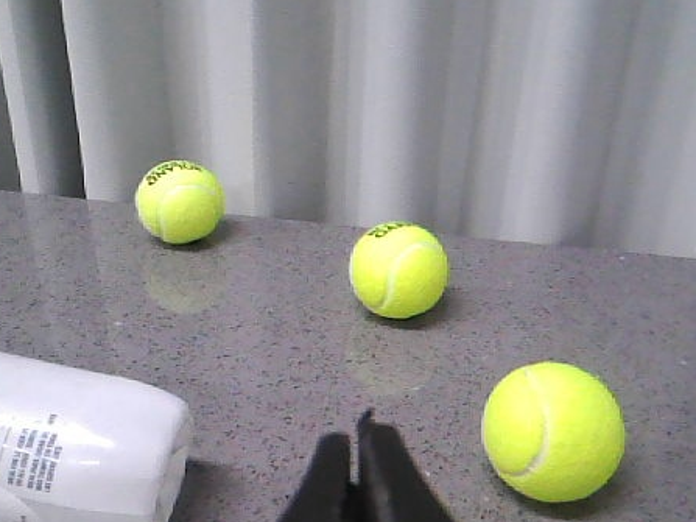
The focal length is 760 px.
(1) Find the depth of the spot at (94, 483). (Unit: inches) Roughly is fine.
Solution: 12
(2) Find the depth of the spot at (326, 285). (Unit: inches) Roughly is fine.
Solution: 23
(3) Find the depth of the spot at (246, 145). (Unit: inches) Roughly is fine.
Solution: 26
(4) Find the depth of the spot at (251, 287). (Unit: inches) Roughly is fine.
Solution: 22
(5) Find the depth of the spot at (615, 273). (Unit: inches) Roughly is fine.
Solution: 24
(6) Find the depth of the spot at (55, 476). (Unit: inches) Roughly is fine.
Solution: 12
